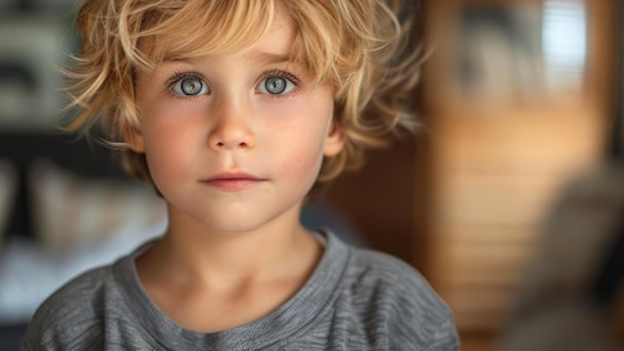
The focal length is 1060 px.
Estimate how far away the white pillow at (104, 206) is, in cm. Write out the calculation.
Edge pixels: (28, 186), (164, 220)
Real size ≈ 39.8 cm
Size in pixels = sqrt((164 - 28)^2 + (220 - 186)^2) = 140 px
Depth = focal length * real size / size in pixels = 1060 * 39.8 / 140 = 301.3 cm
